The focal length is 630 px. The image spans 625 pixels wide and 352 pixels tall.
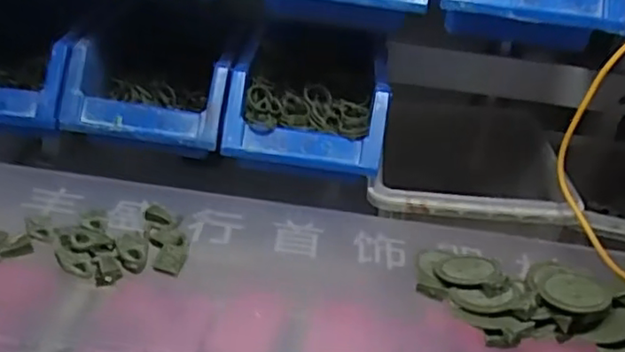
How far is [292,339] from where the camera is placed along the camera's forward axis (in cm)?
48.4

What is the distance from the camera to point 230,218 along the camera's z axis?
0.459m

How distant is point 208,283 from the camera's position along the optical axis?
510 millimetres

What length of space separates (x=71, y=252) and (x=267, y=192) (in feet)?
1.199

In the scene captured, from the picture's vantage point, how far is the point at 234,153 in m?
0.488

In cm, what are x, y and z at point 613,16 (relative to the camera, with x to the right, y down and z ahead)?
(19.9, -10.6, 42.1)

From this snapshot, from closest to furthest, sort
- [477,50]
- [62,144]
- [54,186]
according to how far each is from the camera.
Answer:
[54,186], [477,50], [62,144]

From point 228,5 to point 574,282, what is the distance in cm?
35.4

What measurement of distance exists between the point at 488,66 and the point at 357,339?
31.1 cm

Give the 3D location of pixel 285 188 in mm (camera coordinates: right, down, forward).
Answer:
(-31, 14, 730)

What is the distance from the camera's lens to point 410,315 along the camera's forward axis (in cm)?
49.5

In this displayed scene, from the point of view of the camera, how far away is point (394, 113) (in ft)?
2.184

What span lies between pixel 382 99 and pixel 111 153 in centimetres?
37.1

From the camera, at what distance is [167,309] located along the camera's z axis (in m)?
0.485

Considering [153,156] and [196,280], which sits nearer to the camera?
[196,280]

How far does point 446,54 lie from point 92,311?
407 mm

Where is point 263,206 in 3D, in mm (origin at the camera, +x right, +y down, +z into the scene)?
(-37, 23, 482)

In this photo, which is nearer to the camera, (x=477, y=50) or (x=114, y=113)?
(x=114, y=113)

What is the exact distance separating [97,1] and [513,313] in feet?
1.330

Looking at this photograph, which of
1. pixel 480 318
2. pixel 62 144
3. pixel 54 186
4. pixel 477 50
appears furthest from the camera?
pixel 62 144

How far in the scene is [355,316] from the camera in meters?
0.499

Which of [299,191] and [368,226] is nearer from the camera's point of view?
[368,226]

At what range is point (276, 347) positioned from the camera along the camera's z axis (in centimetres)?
47.8
